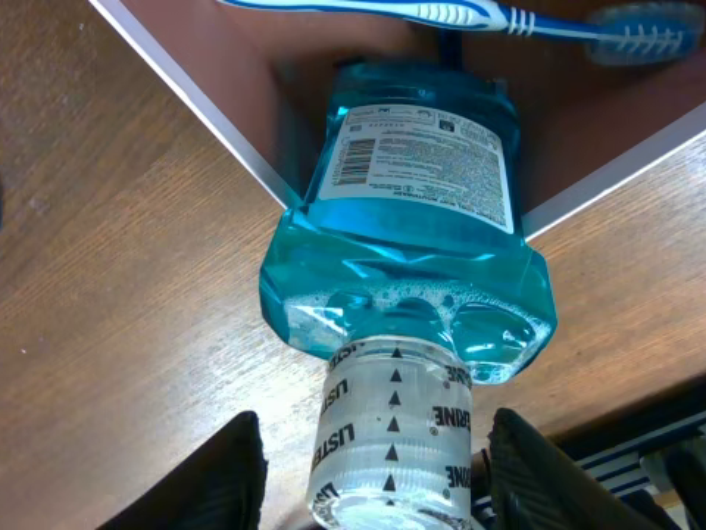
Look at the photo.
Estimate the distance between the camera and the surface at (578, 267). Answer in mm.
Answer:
264 mm
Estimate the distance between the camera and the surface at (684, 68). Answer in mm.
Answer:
159 mm
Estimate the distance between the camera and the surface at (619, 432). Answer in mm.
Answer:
321 mm
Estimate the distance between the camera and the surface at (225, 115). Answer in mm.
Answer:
142 mm
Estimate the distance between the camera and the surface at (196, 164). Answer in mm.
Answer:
244 mm
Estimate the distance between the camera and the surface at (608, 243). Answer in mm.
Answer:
255 mm
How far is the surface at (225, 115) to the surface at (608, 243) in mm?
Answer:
213 mm
